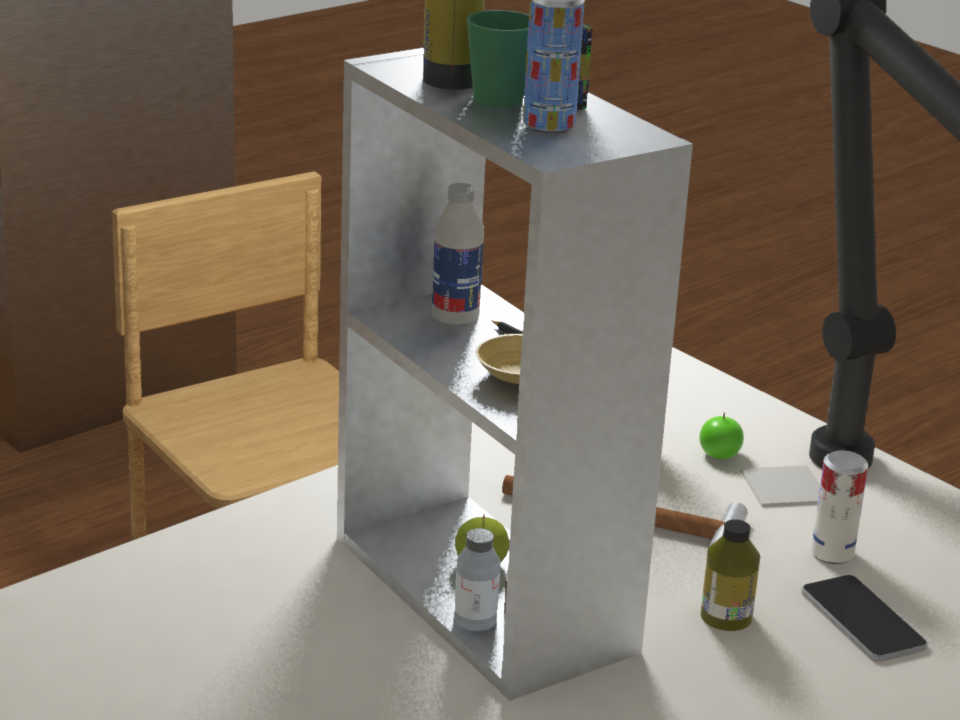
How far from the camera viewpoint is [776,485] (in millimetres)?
2538

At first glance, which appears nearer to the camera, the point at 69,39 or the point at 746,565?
the point at 746,565

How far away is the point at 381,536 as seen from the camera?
2355mm

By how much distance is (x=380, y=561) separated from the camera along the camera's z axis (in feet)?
7.56

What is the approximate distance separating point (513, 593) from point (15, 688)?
54.4 centimetres

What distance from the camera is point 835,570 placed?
93.18 inches

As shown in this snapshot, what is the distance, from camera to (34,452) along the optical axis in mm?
4396

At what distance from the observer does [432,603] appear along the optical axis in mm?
2230

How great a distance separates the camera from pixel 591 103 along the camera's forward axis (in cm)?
201.9

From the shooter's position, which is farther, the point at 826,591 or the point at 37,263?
the point at 37,263

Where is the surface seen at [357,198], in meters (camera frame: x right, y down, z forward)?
(-0.137, -0.180, 2.171)

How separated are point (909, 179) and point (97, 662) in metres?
4.57

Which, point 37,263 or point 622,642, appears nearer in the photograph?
point 622,642

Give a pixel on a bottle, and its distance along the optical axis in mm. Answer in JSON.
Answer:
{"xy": [730, 579], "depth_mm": 2208}

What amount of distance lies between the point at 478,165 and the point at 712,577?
21.44 inches

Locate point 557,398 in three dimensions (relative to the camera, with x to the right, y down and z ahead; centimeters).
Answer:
(7.8, 3.9, 195.8)

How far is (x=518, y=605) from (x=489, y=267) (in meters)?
3.44

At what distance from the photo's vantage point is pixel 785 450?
2635mm
